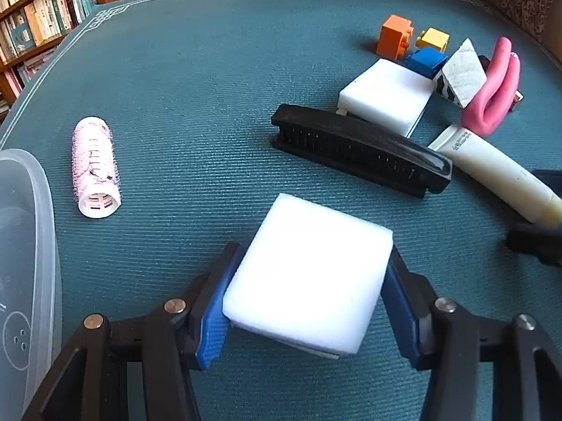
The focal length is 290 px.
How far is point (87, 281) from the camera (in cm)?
11.2
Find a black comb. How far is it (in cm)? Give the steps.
Pixel: (350, 144)
Edge pixels: (271, 118), (450, 179)
Apparent size = √((450 − 271)² + (179 − 118)²) = 189 px
True size ≈ 9.9 cm
Distance = focal length × true size / apparent size = 290 × 9.9 / 189 = 15.2 cm
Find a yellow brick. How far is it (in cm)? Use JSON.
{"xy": [432, 37], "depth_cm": 20.5}
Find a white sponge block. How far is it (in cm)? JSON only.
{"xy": [305, 286], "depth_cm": 9.1}
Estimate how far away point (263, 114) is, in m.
0.186
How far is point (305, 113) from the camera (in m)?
0.155
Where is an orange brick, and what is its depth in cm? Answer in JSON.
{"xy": [395, 35], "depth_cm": 21.3}
